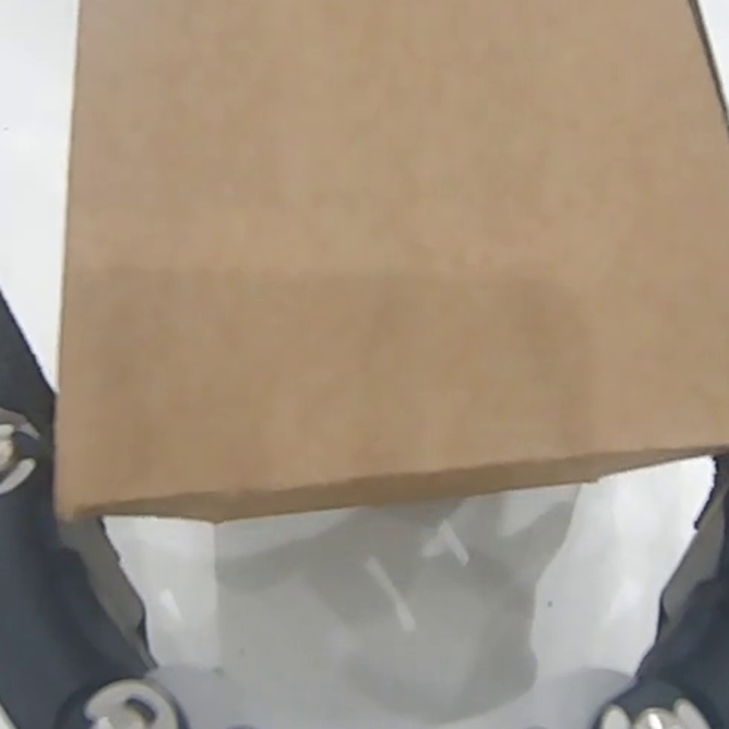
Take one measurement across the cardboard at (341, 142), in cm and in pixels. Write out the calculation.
Real span ≈ 8.0 cm
Opposite edges: (70, 170), (722, 104)
Span in pixels = √((722 - 70)² + (170 - 104)²) = 655 px
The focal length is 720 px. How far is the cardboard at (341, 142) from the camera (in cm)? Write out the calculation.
Distance = focal length × real span / span in pixels = 720 × 8.0 / 655 = 8.8 cm
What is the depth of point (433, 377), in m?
0.074
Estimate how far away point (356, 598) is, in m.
0.143
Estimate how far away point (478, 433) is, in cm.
7.2
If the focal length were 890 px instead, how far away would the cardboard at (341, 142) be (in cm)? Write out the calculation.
Distance = focal length × real span / span in pixels = 890 × 8.0 / 655 = 10.9 cm
